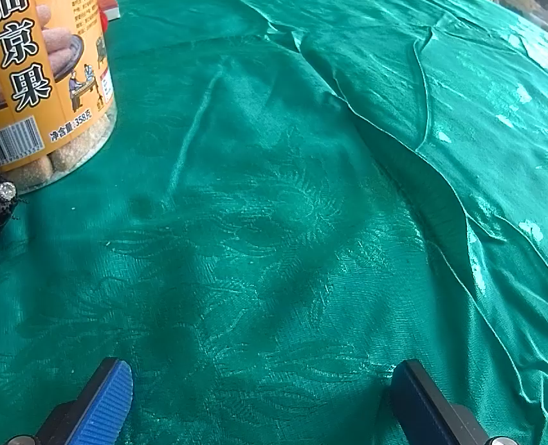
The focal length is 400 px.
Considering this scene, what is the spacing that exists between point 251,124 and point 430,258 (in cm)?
11.5

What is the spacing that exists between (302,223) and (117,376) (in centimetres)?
9.1

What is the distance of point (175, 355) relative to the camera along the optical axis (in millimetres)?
118

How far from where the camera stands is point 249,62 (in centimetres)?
26.1

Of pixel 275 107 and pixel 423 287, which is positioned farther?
pixel 275 107

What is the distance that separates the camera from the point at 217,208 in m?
0.16

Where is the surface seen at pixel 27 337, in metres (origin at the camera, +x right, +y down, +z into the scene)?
(-0.089, 0.040, 0.119)

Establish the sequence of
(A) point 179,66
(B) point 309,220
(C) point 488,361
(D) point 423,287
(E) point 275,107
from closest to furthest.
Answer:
(C) point 488,361, (D) point 423,287, (B) point 309,220, (E) point 275,107, (A) point 179,66

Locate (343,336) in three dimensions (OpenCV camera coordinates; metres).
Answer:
(0.023, 0.037, 0.124)

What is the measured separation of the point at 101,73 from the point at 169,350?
0.14m

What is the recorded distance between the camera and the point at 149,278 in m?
0.14

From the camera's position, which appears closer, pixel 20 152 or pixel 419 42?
pixel 20 152

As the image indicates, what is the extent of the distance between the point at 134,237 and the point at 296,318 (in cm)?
7.2

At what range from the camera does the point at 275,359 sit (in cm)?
11.9

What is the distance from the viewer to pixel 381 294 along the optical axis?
0.14m

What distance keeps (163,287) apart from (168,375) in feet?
0.11

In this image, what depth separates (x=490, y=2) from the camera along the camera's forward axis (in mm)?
491

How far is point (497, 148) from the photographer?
20.4 cm

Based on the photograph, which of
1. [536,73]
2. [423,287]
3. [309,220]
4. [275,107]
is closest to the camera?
[423,287]

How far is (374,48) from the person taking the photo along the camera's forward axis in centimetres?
28.7

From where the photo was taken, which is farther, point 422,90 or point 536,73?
point 536,73

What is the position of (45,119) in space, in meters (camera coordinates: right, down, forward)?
(-0.102, -0.049, 0.154)

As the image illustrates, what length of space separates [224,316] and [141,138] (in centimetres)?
11.6
